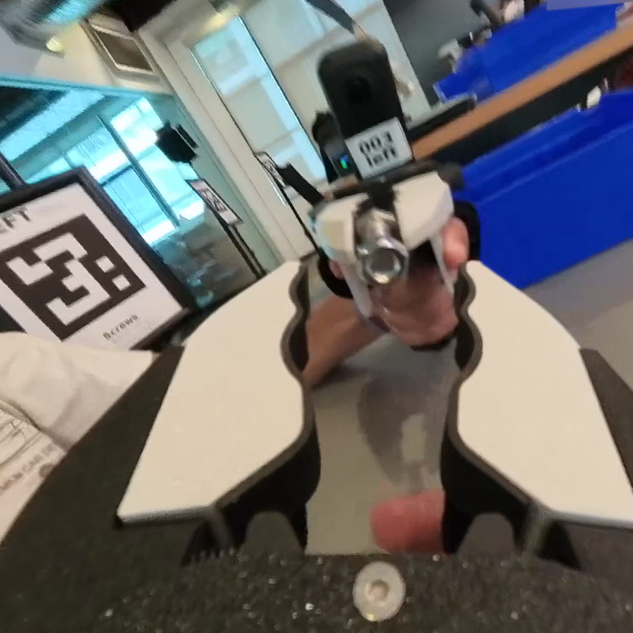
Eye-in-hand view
Relative to the camera, the spot at (128, 89) sits at a depth of 162.6 inches.
The front-to-back separation from the spot at (227, 544) back to the spot at (30, 458) is 13.3 inches.
distance from the spot at (128, 89) to the spot at (192, 22) is roughly 42.7 inches
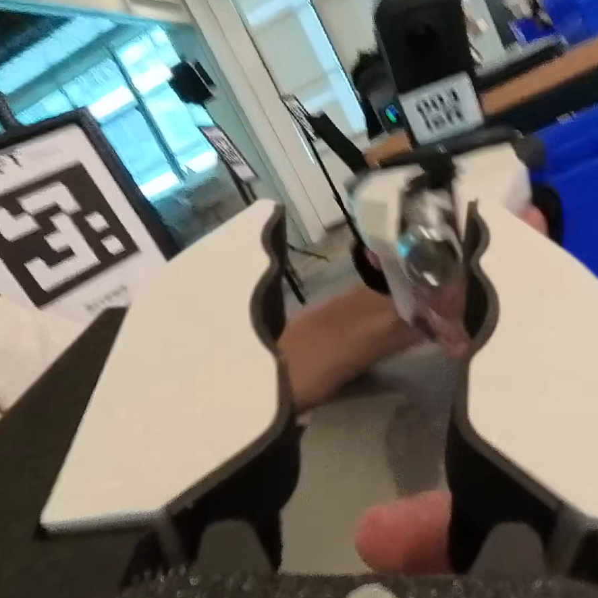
Relative to the camera, the spot at (524, 179) sits at a depth of 7.5 inches.
The front-to-back separation from the spot at (475, 378) back to the spot at (16, 243) is 26.0 inches.
distance from the spot at (475, 378) to the spot at (457, 61) is roughly 9.3 inches
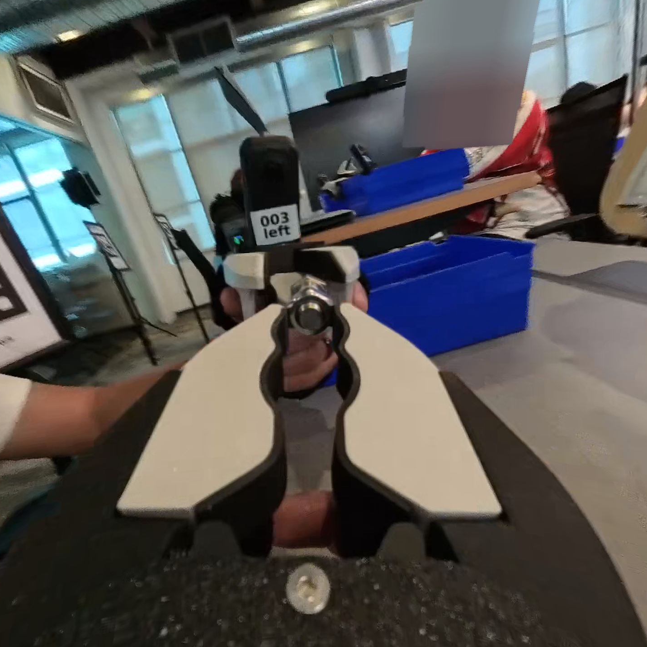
Relative to the camera, the spot at (632, 346) sits at a depth of 14.2 inches.
The front-to-back separation from the spot at (186, 517) back to the spot at (249, 54) is 158.7 inches.
distance from the spot at (186, 517) to the spot at (632, 346) is roughly 17.3 inches
